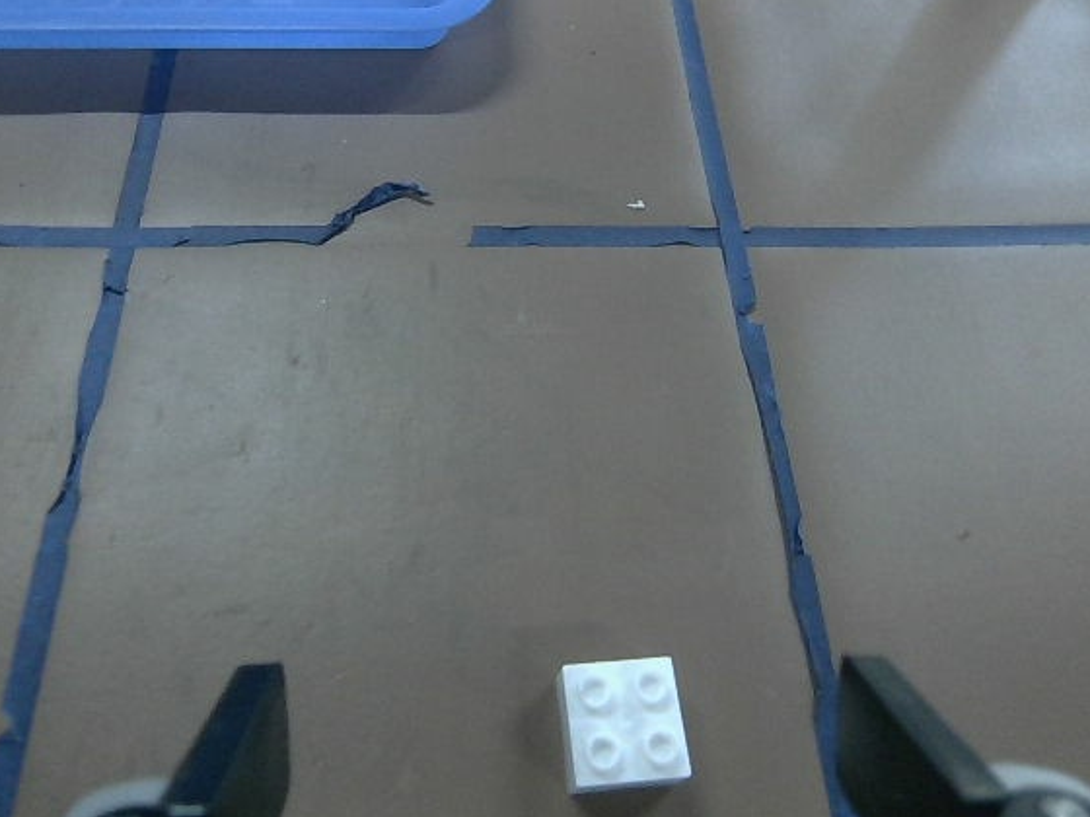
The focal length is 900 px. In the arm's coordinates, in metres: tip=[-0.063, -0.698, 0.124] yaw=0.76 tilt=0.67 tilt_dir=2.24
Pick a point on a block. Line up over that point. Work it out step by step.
Block: pixel (623, 728)
Going straight down, the gripper lands at: (510, 783)
Offset right in the image ≈ 0.029 m
Offset up in the image ≈ 0.011 m
Image right, in the arm's axes = (cos(yaw), sin(yaw)) = (cos(0.76), sin(0.76)) = (0.725, 0.689)
Image up, in the arm's axes = (-sin(yaw), cos(yaw)) = (-0.689, 0.725)
Move = offset right · image right + offset up · image up = 0.029 · (0.725, 0.689) + 0.011 · (-0.689, 0.725) = (0.013, 0.028) m
New position = tip + move = (-0.063, -0.698) + (0.013, 0.028) = (-0.050, -0.670) m
Length of the move = √(0.013² + 0.028²) = 0.031 m
Lined up to begin with (within 0.02 m)? 0.031 ≥ 0.02, so no
